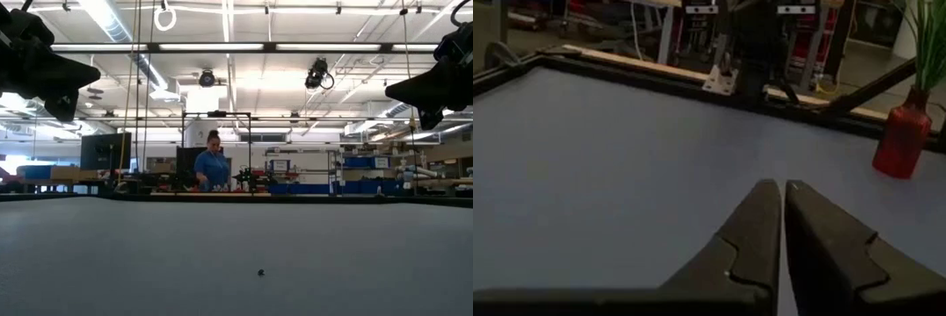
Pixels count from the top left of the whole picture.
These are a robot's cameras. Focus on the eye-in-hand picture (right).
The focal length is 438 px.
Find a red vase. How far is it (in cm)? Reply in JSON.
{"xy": [902, 139], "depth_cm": 60.6}
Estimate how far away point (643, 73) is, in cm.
78.7
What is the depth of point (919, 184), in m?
0.615
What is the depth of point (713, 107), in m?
0.738
